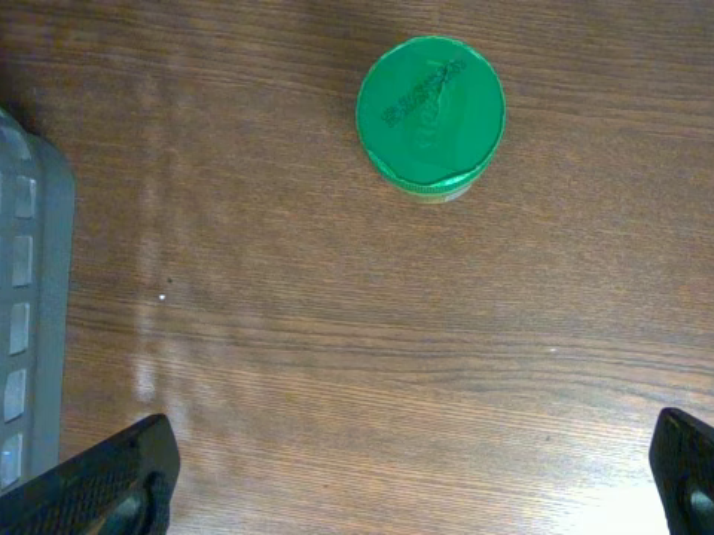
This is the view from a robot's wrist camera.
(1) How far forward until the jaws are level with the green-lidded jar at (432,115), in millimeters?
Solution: 147
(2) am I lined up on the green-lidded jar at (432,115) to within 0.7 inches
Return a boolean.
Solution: false
